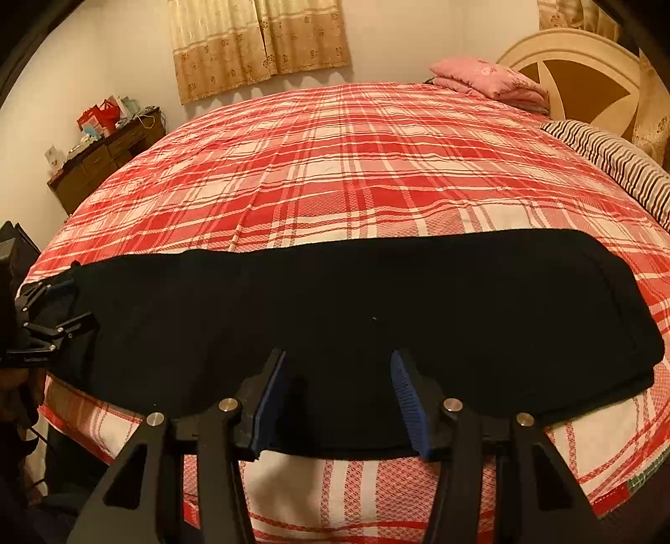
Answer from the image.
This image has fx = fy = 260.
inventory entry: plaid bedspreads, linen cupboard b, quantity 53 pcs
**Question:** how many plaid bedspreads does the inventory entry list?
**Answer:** the entry lists 53 pcs.

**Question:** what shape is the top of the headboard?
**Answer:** it's a rounded arch.

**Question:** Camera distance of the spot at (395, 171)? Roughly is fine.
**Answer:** about 0.28 m

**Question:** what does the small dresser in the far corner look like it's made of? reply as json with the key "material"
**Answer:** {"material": "wood"}

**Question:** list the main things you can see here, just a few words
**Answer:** bed, plaid bedspread, folded black garment, pillows, headboard, curtains, dresser, gripper jaws

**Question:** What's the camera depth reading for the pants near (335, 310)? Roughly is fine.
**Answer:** about 0.15 m

